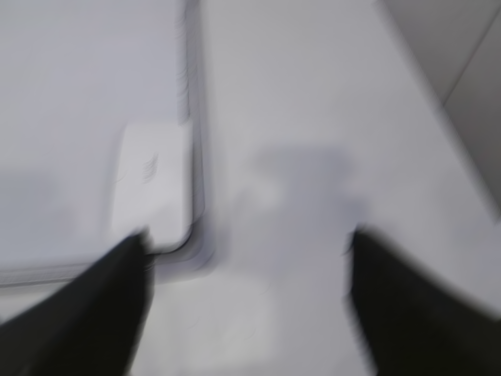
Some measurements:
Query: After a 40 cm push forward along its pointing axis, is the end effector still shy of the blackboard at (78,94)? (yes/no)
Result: No.
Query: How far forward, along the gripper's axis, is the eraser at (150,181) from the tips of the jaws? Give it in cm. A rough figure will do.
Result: 20 cm.
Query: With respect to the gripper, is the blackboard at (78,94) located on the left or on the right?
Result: Left.
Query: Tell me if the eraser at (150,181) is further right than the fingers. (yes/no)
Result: No.
